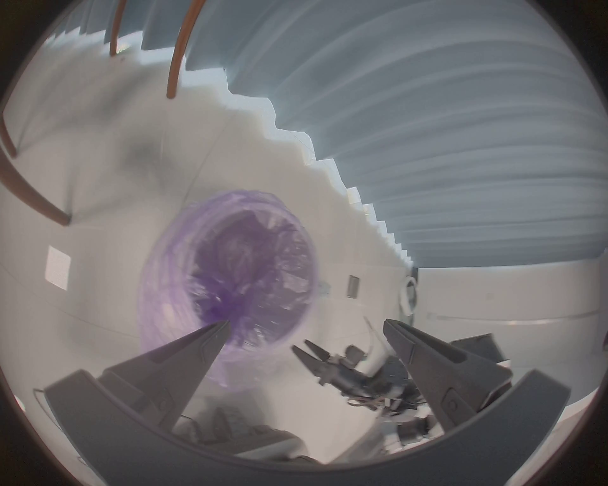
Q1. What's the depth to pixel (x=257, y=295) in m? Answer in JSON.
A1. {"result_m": 0.241}

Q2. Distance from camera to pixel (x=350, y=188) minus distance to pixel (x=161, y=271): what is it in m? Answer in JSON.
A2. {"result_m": 0.700}

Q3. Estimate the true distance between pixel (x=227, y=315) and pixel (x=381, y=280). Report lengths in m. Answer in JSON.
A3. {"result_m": 1.099}

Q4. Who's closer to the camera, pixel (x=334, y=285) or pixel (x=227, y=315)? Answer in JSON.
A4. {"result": "pixel (x=227, y=315)"}

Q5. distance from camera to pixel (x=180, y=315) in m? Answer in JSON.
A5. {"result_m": 0.156}

